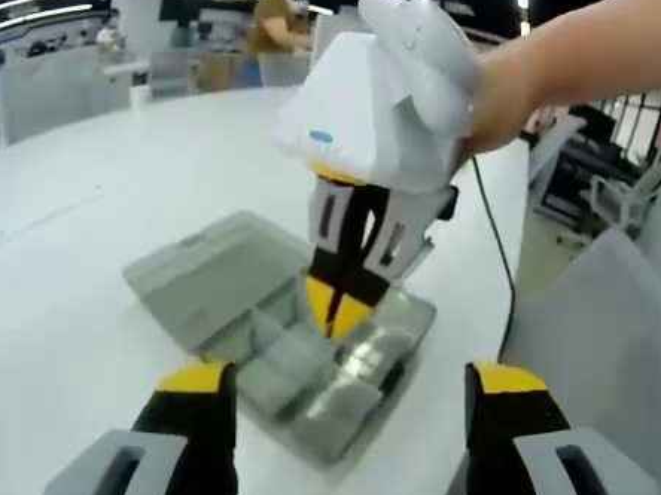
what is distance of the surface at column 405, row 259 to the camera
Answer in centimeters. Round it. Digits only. 17
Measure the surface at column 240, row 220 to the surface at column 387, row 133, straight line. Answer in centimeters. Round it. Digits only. 28
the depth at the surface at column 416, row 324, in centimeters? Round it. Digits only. 27
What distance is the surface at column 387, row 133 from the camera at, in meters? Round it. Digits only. 0.10
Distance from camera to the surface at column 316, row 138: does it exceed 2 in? yes
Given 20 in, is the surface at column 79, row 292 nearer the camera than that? yes
